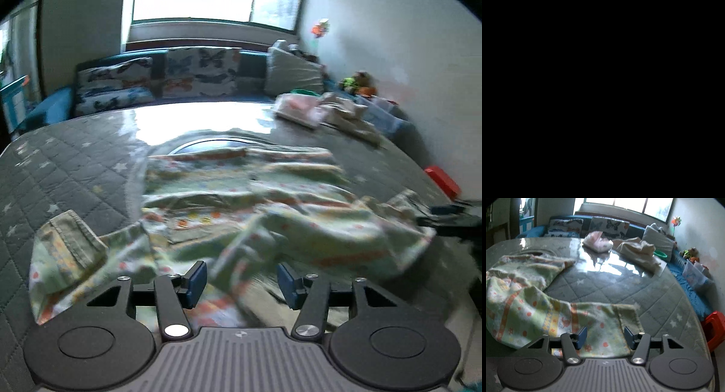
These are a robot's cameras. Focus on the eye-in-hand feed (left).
For the spot at pixel 354,319 versus the grey quilted table located at 66,168, closer to the camera is the spot at pixel 354,319.
Along the camera's viewing axis, the light green patterned garment located at 240,205 is 11.6 inches out.
Depth-wise, of the spot at pixel 93,88 and the spot at pixel 157,26, the nearer is the spot at pixel 93,88.
Between the spot at pixel 178,171 and the spot at pixel 149,356, the nearer to the camera turns out to be the spot at pixel 149,356.
